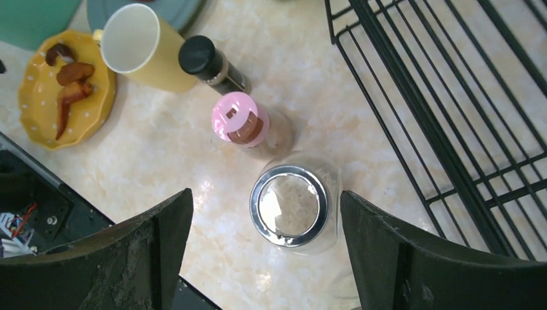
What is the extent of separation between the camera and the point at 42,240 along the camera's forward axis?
43.8cm

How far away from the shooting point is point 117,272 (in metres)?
0.075

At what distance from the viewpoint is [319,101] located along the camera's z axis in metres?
0.341

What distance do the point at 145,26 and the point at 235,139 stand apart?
20.6cm

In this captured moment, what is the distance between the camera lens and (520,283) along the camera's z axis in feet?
0.151

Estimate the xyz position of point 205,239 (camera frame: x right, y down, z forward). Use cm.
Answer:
(-9.0, 10.8, 36.6)

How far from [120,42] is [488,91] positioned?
1.367 feet

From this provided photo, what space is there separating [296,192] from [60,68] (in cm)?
47.9

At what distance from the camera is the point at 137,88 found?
0.426 m

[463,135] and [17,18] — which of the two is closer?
[463,135]

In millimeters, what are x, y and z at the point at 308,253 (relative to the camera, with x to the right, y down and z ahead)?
(40, 113, 326)

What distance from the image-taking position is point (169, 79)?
1.118 ft

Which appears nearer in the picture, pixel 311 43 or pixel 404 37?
pixel 404 37

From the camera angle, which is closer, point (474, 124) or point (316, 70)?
point (474, 124)

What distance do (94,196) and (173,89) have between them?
21.6 cm

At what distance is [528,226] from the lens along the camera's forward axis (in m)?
0.266

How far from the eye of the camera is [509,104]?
280mm

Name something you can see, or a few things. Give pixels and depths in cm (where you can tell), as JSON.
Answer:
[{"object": "pink-capped shaker", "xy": [240, 123], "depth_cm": 24.9}, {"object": "glass jar", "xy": [293, 206]}, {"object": "black-capped shaker", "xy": [207, 61], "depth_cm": 27.0}]
